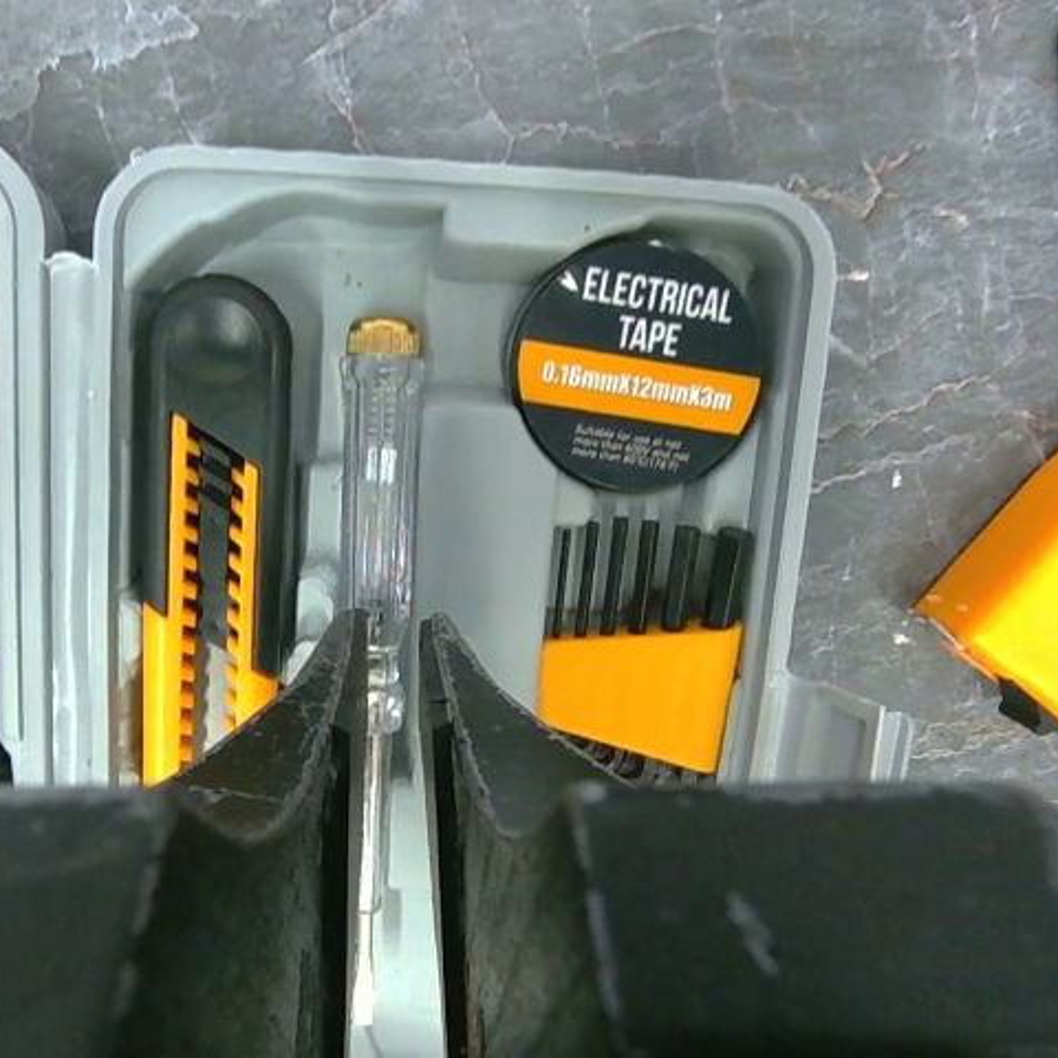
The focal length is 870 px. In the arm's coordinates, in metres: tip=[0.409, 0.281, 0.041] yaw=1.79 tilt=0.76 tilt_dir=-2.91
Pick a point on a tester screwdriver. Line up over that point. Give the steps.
Tester screwdriver: pixel (378, 441)
Spot straight below the gripper: (392, 626)
Error right in the picture ≈ -0.002 m
Error up in the picture ≈ 0.033 m
Picture right, in the arm's axes = (cos(yaw), sin(yaw)) = (cos(1.79), sin(1.79)) = (-0.217, 0.976)
Picture up, in the arm's axes = (-sin(yaw), cos(yaw)) = (-0.976, -0.217)
Move = error right · picture right + error up · picture up = -0.002 · (-0.217, 0.976) + 0.033 · (-0.976, -0.217) = (-0.032, -0.009) m
Goal = tip + move = (0.409, 0.281) + (-0.032, -0.009) = (0.377, 0.272) m
Length of the move = √((-0.032)² + (-0.009)²) = 0.033 m
Lined up before moving (within 0.02 m)? 0.033 ≥ 0.02, so no
